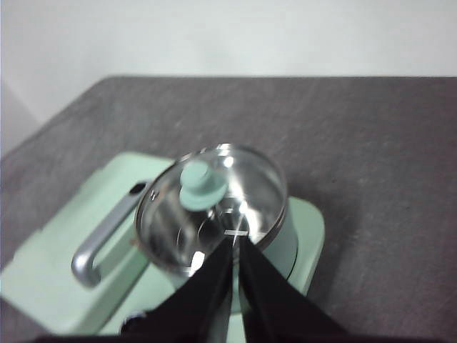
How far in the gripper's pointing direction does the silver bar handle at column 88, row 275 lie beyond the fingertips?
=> About 17.3 centimetres.
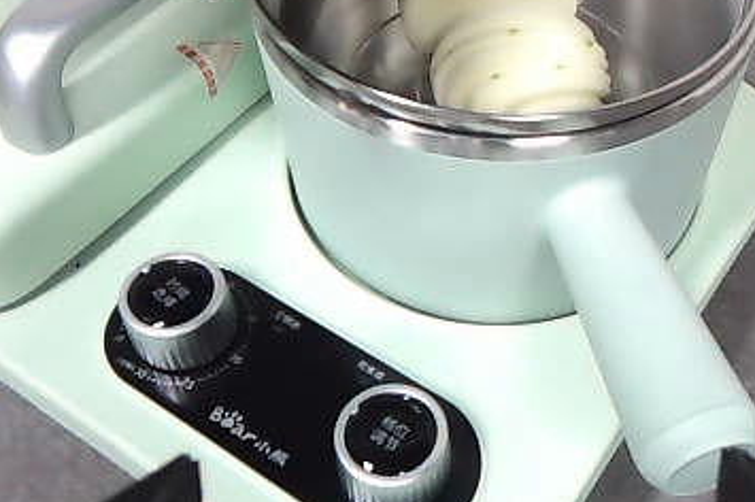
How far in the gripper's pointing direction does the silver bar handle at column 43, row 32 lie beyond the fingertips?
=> About 19.9 centimetres.
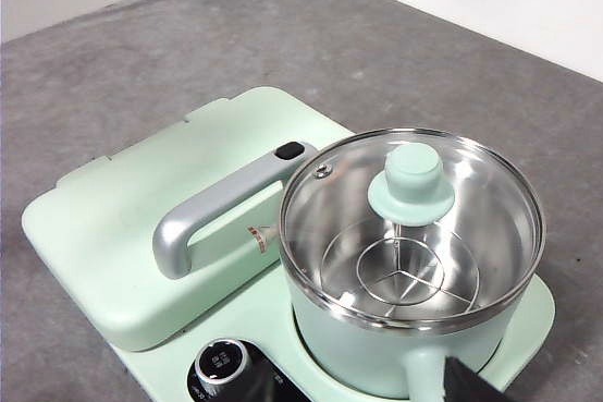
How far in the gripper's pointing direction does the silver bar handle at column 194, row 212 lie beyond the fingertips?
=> About 20.3 centimetres.
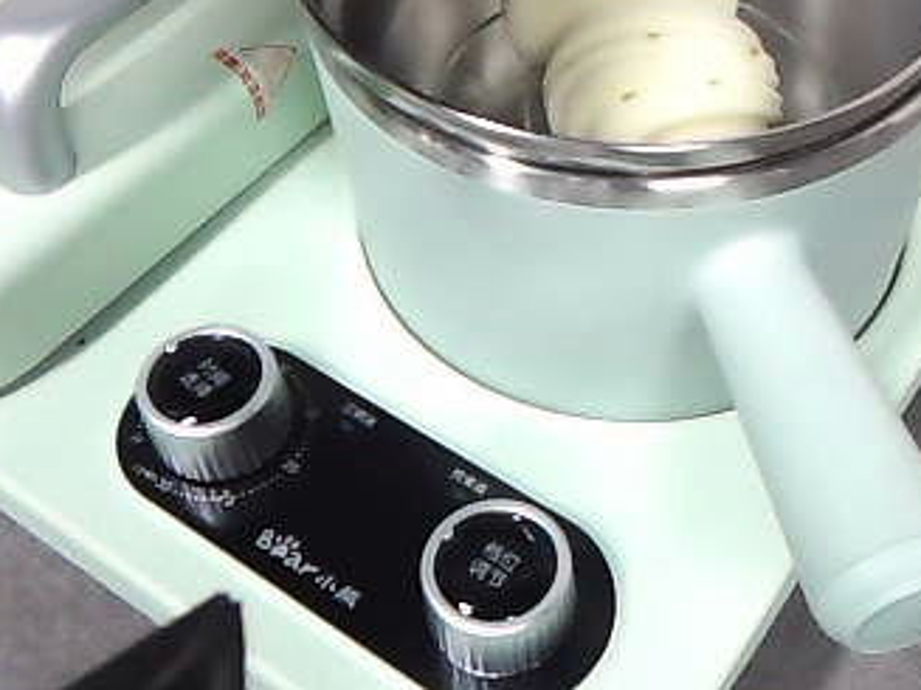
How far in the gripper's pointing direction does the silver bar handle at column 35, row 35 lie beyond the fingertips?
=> About 19.9 centimetres.
